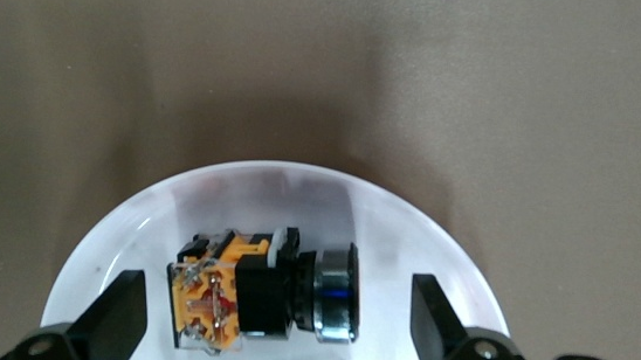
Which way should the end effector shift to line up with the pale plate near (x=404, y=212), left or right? Right.
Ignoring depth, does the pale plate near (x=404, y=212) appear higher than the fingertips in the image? Yes.
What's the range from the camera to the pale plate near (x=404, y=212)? 16.1 centimeters.
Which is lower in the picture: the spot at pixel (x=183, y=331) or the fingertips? The spot at pixel (x=183, y=331).
